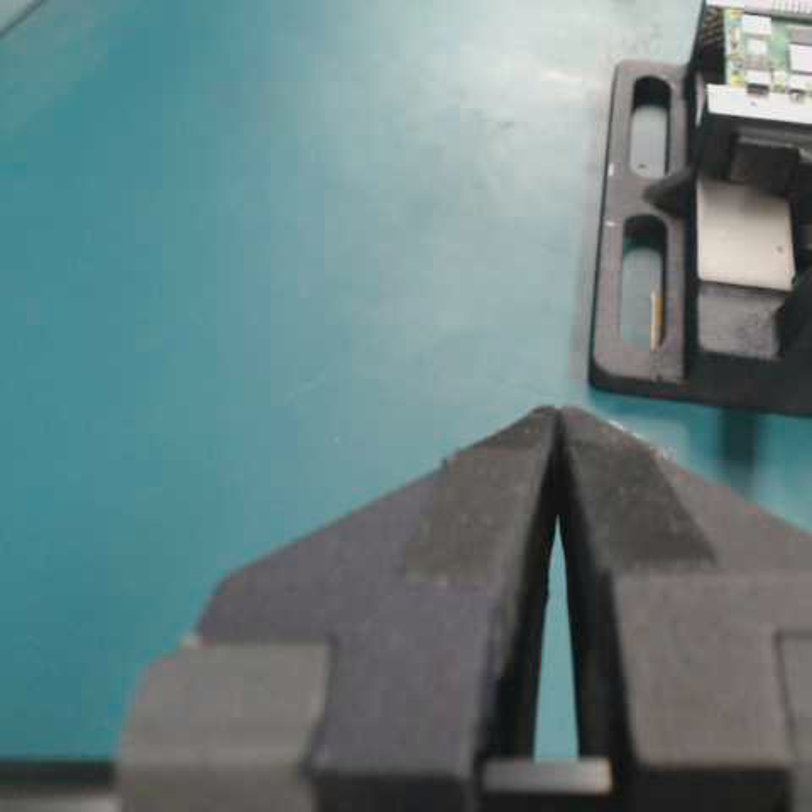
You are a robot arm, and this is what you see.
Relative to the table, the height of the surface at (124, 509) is 0.00 metres.
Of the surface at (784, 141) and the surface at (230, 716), the surface at (784, 141) is lower.
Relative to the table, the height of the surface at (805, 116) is 0.06 metres.
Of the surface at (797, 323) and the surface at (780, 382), the surface at (780, 382) is lower.
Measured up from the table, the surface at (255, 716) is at 0.22 metres.
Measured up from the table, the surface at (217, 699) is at 0.22 metres.
